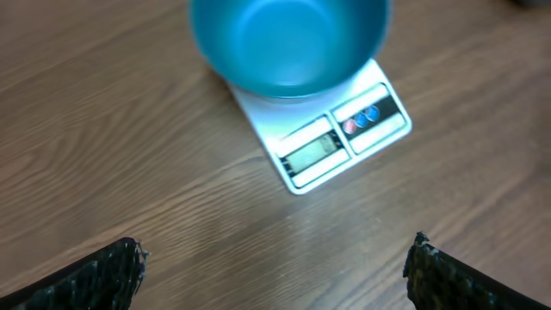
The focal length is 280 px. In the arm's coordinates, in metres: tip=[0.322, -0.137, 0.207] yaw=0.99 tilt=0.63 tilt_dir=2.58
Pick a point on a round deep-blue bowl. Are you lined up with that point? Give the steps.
Round deep-blue bowl: pixel (286, 47)
Where the gripper would land if it went straight down: (278, 220)
Error right in the image ≈ 0.008 m
Error up in the image ≈ 0.179 m
Image right, in the arm's axes = (cos(yaw), sin(yaw)) = (cos(0.99), sin(0.99)) = (0.549, 0.836)
Image up, in the arm's axes = (-sin(yaw), cos(yaw)) = (-0.836, 0.549)
Move = error right * image right + error up * image up = 0.008 * (0.549, 0.836) + 0.179 * (-0.836, 0.549) = (-0.145, 0.105) m
Target = tip + move = (0.322, -0.137) + (-0.145, 0.105) = (0.177, -0.032) m
Length of the move = sqrt((-0.145)^2 + 0.105^2) = 0.179 m
Lined up (within 0.02 m)? 0.179 >= 0.02, so no
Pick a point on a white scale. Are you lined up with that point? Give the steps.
White scale: pixel (324, 130)
Where the gripper would land if it went straight down: (278, 220)
Error right in the image ≈ 0.049 m
Error up in the image ≈ 0.095 m
Image right, in the arm's axes = (cos(yaw), sin(yaw)) = (cos(0.99), sin(0.99)) = (0.549, 0.836)
Image up, in the arm's axes = (-sin(yaw), cos(yaw)) = (-0.836, 0.549)
Move = error right * image right + error up * image up = 0.049 * (0.549, 0.836) + 0.095 * (-0.836, 0.549) = (-0.053, 0.093) m
Target = tip + move = (0.322, -0.137) + (-0.053, 0.093) = (0.269, -0.044) m
Length of the move = sqrt((-0.053)^2 + 0.093^2) = 0.107 m
Lined up (within 0.02 m)? 0.107 >= 0.02, so no
